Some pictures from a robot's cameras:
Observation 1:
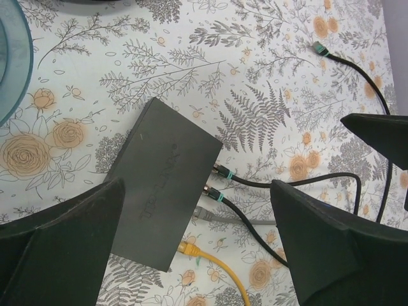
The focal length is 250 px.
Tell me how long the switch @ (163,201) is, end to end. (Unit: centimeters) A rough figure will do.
16

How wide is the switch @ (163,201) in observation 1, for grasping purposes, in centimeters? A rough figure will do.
10

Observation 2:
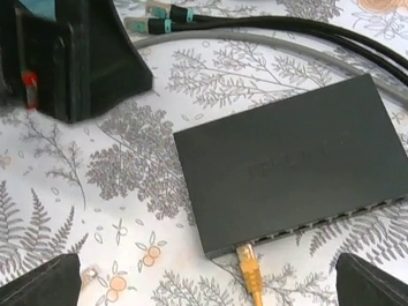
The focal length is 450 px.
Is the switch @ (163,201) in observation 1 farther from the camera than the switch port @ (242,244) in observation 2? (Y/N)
N

